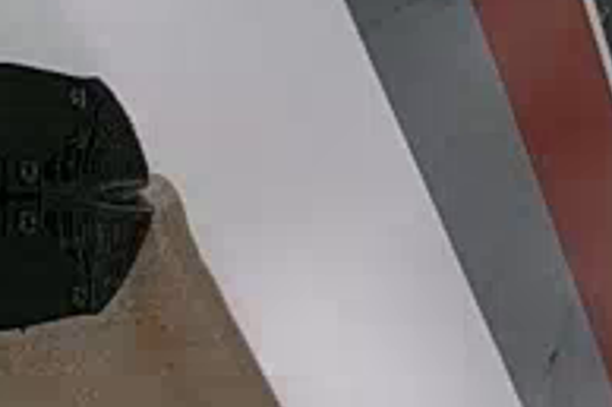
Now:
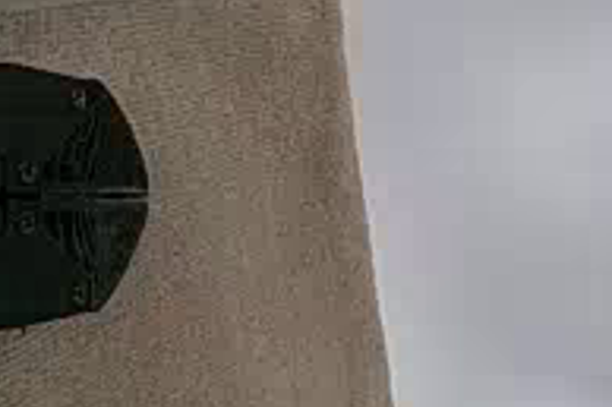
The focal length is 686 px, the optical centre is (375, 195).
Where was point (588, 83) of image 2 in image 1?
[356, 226]
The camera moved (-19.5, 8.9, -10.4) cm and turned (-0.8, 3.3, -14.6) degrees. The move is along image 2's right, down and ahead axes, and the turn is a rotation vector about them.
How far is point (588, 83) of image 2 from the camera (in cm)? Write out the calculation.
In image 1: (356, 226)
Lens distortion: small
Corrected for the turn = (356, 226) rotated by (0.8, -3.3, 14.6) degrees = (311, 206)
Disparity in x = 311 - 588 = -277 px
Pixels from centre = 311 - 375 = -64 px
Depth = (focal length · move right - pixels from centre · move ahead) / disparity = (686 · (-19.5) - (-64) · (-10.4)) / (-277) = (-13377 - 665.6) / (-277) = -14042.6 / (-277) = 50.7 cm
